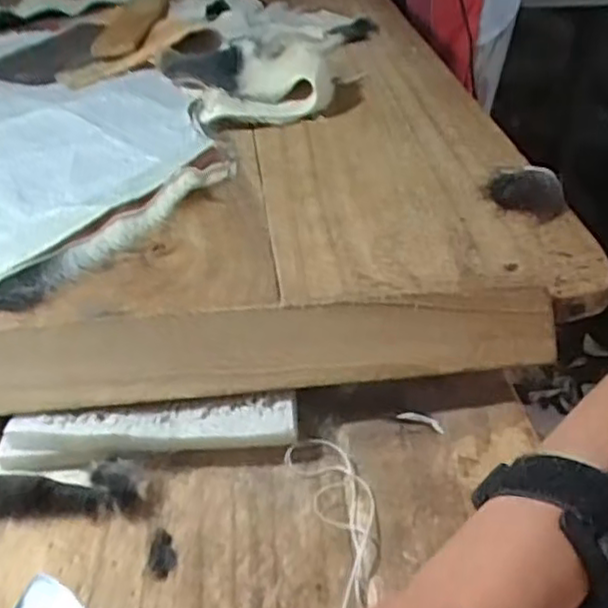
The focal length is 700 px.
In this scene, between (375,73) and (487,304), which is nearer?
(487,304)

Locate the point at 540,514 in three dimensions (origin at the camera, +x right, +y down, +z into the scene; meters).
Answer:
(0.083, 0.074, 0.245)

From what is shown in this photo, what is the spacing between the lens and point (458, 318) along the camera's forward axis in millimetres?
376

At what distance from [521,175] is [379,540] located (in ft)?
0.866

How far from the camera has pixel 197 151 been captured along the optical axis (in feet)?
1.783

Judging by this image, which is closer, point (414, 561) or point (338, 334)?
point (414, 561)

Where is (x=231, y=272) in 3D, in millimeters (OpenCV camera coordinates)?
(-45, -19, 434)

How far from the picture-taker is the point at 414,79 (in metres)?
0.651

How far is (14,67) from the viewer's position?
2.403ft

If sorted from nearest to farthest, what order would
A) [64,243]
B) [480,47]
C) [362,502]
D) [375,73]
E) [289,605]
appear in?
[289,605] → [362,502] → [64,243] → [375,73] → [480,47]

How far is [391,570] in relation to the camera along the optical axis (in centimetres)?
31.3

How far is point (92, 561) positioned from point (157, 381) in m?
0.092

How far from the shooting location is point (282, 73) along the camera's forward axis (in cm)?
62.3

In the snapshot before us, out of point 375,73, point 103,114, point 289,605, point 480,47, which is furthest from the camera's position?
point 480,47

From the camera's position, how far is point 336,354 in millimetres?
371

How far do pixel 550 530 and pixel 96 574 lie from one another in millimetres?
201

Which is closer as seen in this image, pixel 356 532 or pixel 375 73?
pixel 356 532

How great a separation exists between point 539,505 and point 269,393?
163 millimetres

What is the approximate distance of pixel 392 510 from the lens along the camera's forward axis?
0.339m

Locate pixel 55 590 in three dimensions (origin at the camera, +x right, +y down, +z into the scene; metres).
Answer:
(-0.109, 0.126, 0.310)

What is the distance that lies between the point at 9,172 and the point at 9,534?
0.303 m

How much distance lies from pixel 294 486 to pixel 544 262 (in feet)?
0.649

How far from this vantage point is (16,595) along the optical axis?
0.314 metres
